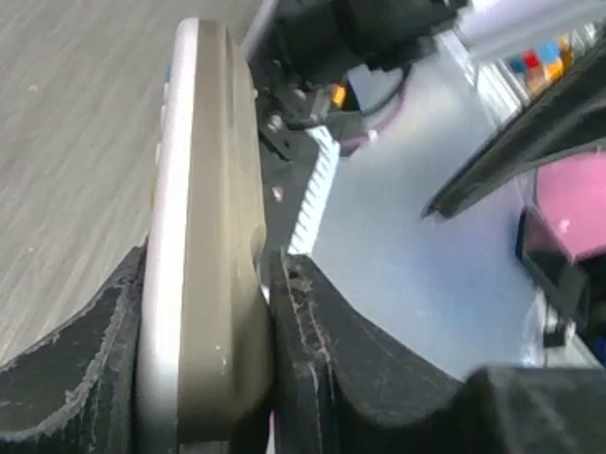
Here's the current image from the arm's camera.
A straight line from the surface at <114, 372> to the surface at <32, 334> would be 29.7 centimetres long.
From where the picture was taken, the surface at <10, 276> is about 35.3 centimetres away.
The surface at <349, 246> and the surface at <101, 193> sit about 24.4 centimetres from each other.
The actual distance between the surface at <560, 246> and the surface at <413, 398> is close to 90.8 centimetres.
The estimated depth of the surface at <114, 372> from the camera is 8.4 centimetres.
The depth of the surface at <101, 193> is 41.0 centimetres.
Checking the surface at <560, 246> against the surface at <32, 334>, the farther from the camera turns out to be the surface at <560, 246>.
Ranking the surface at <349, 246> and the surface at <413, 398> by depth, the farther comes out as the surface at <349, 246>.
